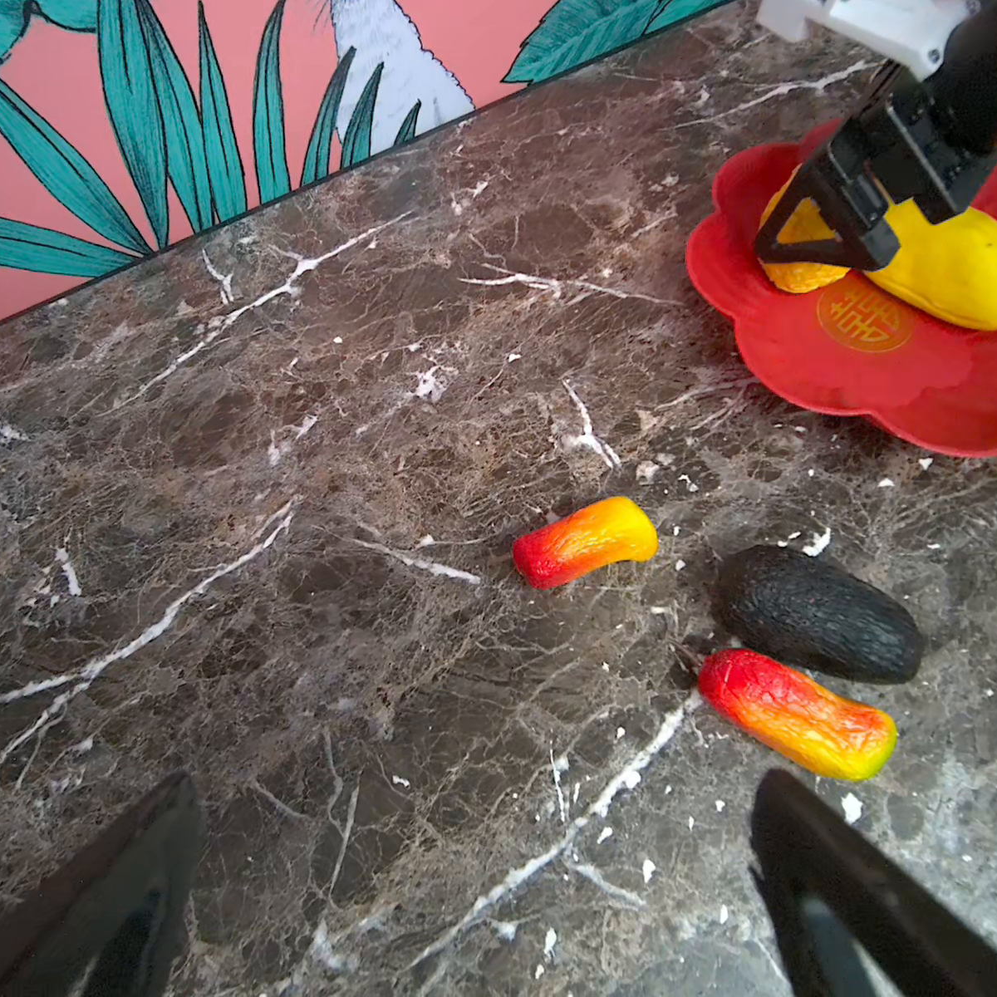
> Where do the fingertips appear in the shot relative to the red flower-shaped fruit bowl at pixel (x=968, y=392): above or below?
Below.
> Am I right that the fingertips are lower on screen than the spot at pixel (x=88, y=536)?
Yes.
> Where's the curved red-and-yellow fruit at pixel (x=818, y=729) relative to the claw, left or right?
Right.
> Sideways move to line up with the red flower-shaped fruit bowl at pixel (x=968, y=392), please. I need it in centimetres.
Right 31.3 cm.
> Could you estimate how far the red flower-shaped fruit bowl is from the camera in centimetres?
35.0 cm.
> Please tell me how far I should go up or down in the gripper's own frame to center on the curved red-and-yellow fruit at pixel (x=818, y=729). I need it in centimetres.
Down 12.2 cm.
